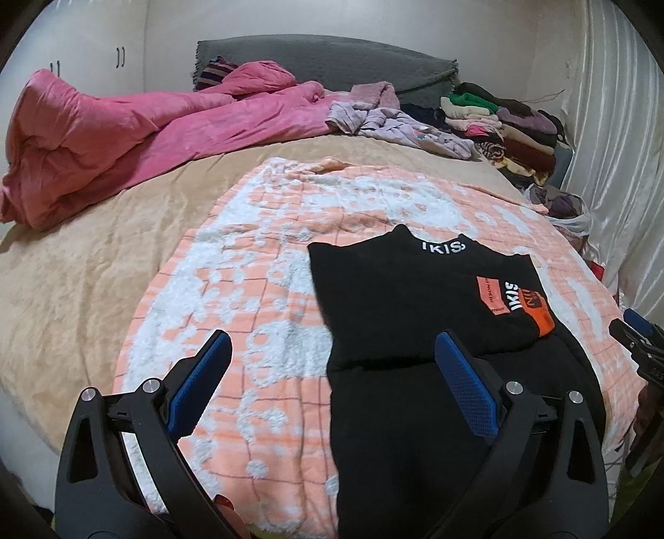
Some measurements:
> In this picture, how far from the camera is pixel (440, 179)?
It's 68.7 centimetres away.
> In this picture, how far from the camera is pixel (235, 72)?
It's 131.7 centimetres away.
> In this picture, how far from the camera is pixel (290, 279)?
It's 31.4 centimetres away.
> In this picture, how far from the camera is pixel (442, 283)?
It's 32.4 centimetres away.
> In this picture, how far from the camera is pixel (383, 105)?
It's 143.4 centimetres away.
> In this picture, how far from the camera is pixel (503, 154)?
It's 134.3 centimetres away.
